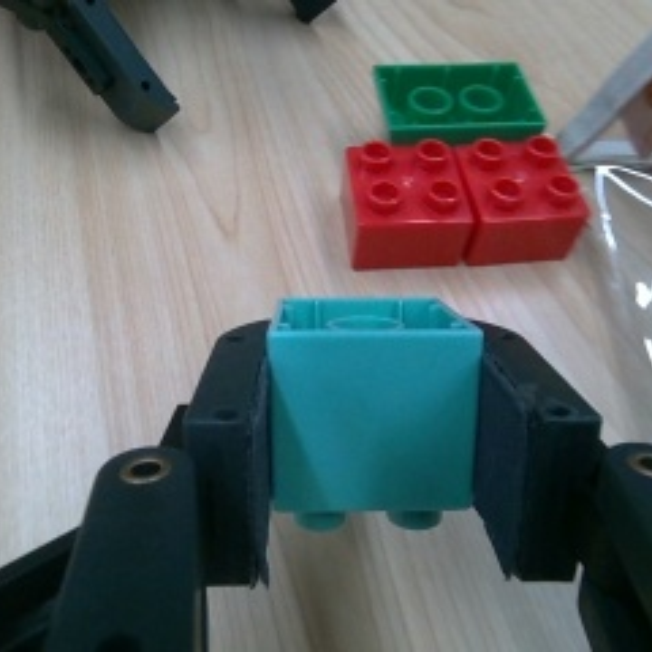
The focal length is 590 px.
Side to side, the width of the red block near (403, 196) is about 3.2 cm.
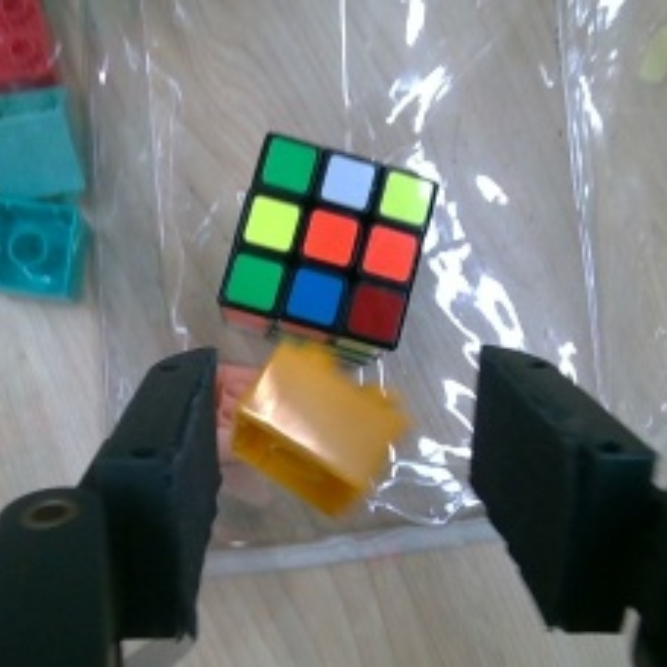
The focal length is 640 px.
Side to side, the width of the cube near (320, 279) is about 5.5 cm.
